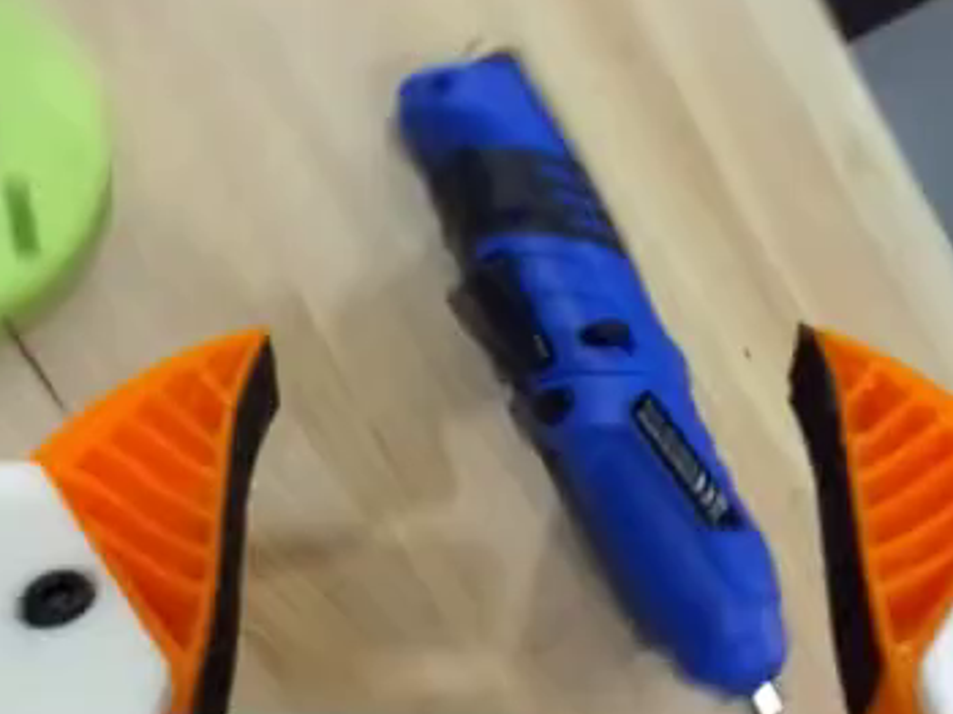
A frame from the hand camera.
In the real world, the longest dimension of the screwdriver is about 20 centimeters.
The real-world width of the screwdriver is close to 5 centimeters.
